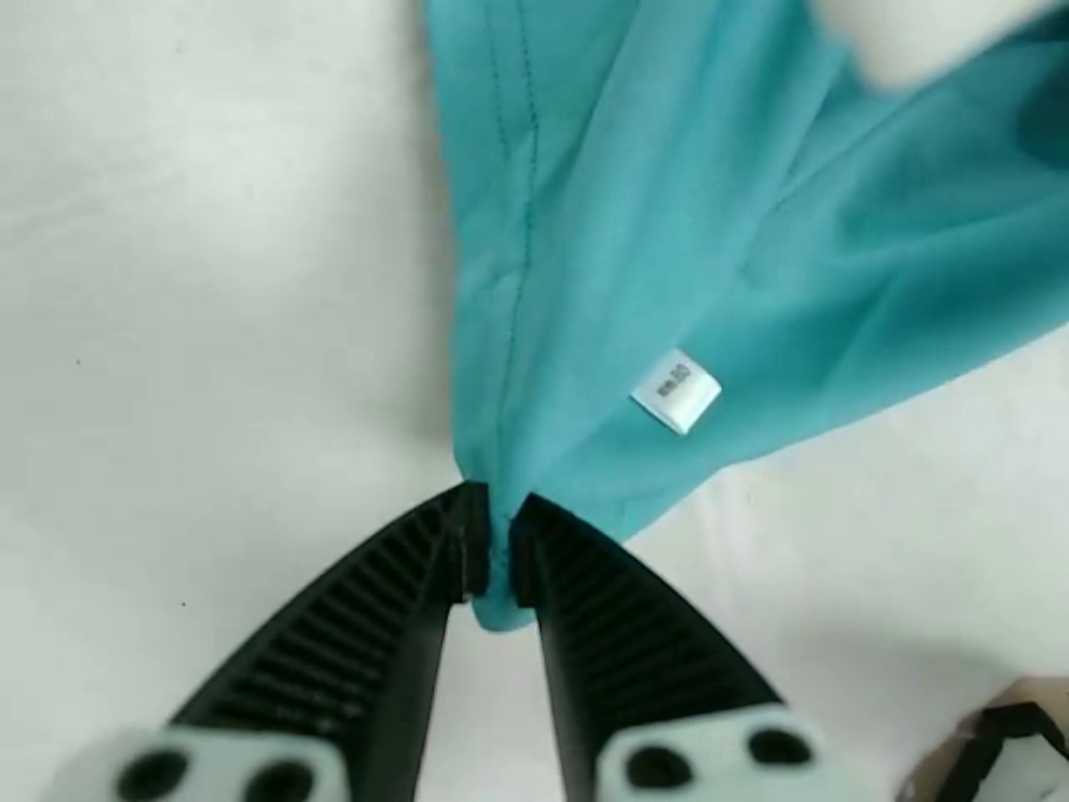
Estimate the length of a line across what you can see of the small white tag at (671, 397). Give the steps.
True span ≈ 1.5 cm
Endpoints: (656, 417), (698, 365)
Span in the image = √((698 - 656)² + (417 - 365)²) = 67 px
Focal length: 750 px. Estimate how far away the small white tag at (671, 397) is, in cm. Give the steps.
Depth = focal length × true span / span in the image = 750 × 1.5 / 67 = 16.8 cm
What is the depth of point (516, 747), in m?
0.232
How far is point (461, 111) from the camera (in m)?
0.167
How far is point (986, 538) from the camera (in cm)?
19.2
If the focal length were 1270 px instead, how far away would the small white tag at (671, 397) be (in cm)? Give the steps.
Depth = focal length × true span / span in the image = 1270 × 1.5 / 67 = 28.4 cm
